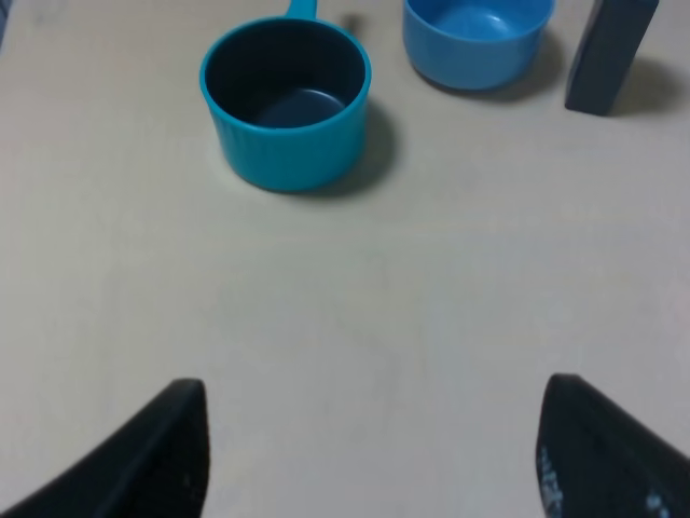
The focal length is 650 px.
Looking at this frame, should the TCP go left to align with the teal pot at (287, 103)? yes
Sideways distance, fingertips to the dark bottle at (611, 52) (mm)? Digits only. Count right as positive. +171
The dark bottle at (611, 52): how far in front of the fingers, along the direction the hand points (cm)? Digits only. 35.2
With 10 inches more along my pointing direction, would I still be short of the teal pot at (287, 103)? yes
